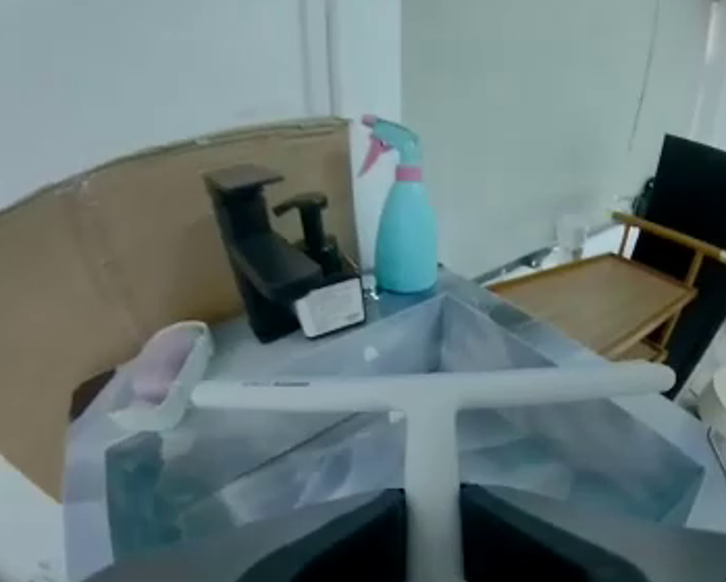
Q: Next, the distance between the surface at x=523, y=177 and the surface at x=184, y=339. Give it in metres.
A: Around 1.046 m
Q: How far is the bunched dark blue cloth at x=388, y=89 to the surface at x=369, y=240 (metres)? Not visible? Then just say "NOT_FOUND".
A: NOT_FOUND
Q: Give a pixel on a handle, and its distance along the optical axis in metres. Not visible? Then just say "NOT_FOUND".
A: x=431, y=441, 0.104 m
Q: I'd like to know which is nearer the camera: the surface at x=539, y=470 or the surface at x=587, y=104.
A: The surface at x=539, y=470
